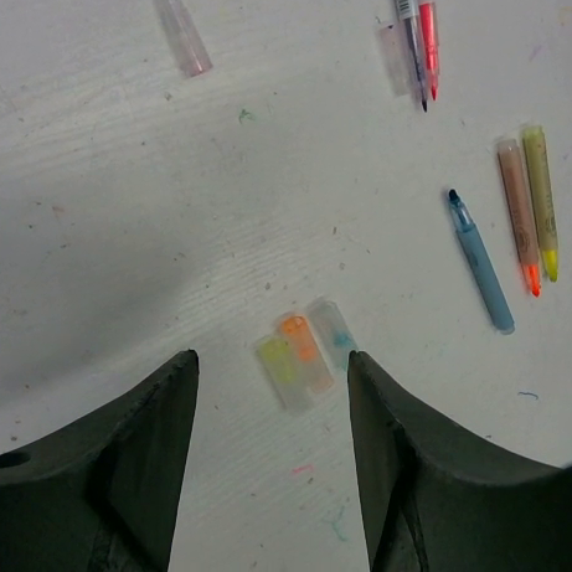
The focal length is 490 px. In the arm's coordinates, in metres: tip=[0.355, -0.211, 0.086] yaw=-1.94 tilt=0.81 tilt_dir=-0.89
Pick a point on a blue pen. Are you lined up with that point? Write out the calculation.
Blue pen: at (468, 236)
Going straight down, the gripper lands at: (206, 308)
Gap right in the image ≈ 0.153 m
Gap up in the image ≈ 0.028 m
Image right, in the arm's axes = (cos(yaw), sin(yaw)) = (cos(-1.94), sin(-1.94)) = (-0.361, -0.933)
Image up, in the arm's axes = (-sin(yaw), cos(yaw)) = (0.933, -0.361)
Move = gap right × image right + gap up × image up = 0.153 × (-0.361, -0.933) + 0.028 × (0.933, -0.361) = (-0.029, -0.153) m
New position = tip + move = (0.355, -0.211) + (-0.029, -0.153) = (0.326, -0.364) m
Length of the move = √((-0.029)² + (-0.153)²) = 0.156 m
Lined up (within 0.02 m)? 0.156 ≥ 0.02, so no
